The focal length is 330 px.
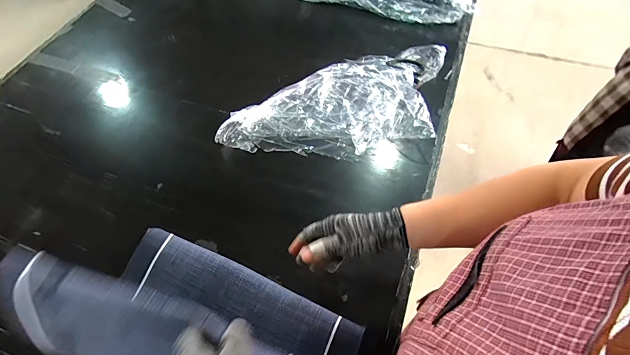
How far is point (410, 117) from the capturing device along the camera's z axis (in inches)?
28.51

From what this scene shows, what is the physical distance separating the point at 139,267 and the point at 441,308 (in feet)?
1.662

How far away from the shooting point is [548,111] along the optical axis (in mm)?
1679

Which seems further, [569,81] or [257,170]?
[569,81]

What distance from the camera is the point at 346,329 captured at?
1.805 ft

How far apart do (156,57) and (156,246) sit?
1.871ft

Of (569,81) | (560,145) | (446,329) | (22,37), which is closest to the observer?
(446,329)

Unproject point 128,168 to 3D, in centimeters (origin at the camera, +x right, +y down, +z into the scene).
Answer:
(-41.9, -2.1, 75.0)

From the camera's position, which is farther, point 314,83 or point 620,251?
point 314,83

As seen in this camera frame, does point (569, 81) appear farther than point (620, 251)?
Yes

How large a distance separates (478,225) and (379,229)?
0.126 m

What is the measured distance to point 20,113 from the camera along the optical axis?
2.662ft

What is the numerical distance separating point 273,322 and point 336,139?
1.339 feet

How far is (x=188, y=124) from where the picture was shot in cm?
80.0

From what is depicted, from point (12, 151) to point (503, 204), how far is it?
3.224 feet

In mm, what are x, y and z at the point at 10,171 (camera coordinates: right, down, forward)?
(-666, -14, 732)

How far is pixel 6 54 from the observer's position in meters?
1.895

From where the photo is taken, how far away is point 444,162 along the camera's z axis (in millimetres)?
1604

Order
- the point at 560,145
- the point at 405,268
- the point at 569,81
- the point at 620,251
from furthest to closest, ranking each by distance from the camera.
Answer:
the point at 569,81
the point at 560,145
the point at 405,268
the point at 620,251

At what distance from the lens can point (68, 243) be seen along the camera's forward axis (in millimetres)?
655

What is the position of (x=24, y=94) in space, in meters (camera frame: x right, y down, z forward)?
(-0.736, -0.211, 0.846)

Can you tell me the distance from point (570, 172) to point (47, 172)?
37.25 inches

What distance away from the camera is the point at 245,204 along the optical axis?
688 millimetres
